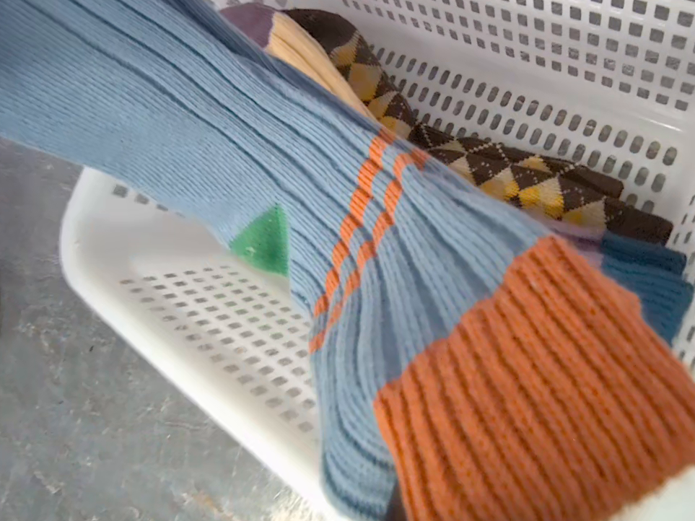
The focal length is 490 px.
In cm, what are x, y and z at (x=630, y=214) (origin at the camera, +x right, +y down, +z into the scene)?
(14.9, -2.2, 23.4)

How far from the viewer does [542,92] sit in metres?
0.278

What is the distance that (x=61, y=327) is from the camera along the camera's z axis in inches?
19.32

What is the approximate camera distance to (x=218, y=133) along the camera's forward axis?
0.150 meters

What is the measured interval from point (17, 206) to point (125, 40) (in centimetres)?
47.9

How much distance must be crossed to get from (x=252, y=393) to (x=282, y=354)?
35 millimetres

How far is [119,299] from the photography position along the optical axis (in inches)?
11.85

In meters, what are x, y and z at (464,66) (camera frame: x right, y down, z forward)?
(0.078, -0.120, 0.305)

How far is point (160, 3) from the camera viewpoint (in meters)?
0.145

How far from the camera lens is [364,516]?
0.106 meters

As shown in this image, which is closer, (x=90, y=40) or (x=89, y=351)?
(x=90, y=40)

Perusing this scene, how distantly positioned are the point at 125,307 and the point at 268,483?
0.492ft

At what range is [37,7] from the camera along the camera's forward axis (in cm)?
15.3

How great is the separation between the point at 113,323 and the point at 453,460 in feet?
0.852

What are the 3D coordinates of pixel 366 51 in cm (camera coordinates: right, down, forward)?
(1.5, -13.6, 32.9)

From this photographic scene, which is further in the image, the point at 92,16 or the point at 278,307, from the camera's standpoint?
the point at 278,307

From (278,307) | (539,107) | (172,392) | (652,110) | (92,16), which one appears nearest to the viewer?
(92,16)

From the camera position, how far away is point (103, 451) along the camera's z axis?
1.449 feet

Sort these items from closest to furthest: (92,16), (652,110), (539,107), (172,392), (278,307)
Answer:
(92,16) → (652,110) → (539,107) → (278,307) → (172,392)

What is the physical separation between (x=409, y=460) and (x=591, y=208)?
0.688 feet

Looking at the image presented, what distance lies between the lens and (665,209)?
0.781 ft
